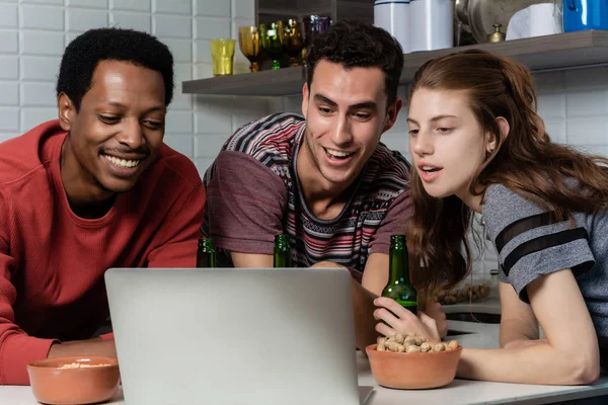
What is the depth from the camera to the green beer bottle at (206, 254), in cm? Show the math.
Opposite edges: (206, 237), (206, 267)
Real size across the view ≈ 5.4 cm
Size in the image = 267 - 237 = 30 px
Focal length ≈ 970 px
Distance = focal length · real size / size in the image = 970 · 5.4 / 30 = 174.6 cm
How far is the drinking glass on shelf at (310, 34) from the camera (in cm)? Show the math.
Opposite edges: (330, 17), (302, 58)
Real size across the view ≈ 16.4 cm
Size in the image = √((330 - 302)² + (58 - 17)²) = 50 px
Distance = focal length · real size / size in the image = 970 · 16.4 / 50 = 318.2 cm
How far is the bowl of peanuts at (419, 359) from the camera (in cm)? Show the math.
Opposite edges: (365, 350), (461, 350)
Real size across the view ≈ 14.0 cm
Size in the image = 461 - 365 = 96 px
Distance = focal length · real size / size in the image = 970 · 14.0 / 96 = 141.5 cm
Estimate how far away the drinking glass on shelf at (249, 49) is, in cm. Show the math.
Opposite edges: (248, 25), (253, 72)
Real size across the view ≈ 16.4 cm
Size in the image = √((253 - 248)² + (72 - 25)²) = 47 px
Distance = focal length · real size / size in the image = 970 · 16.4 / 47 = 338.5 cm
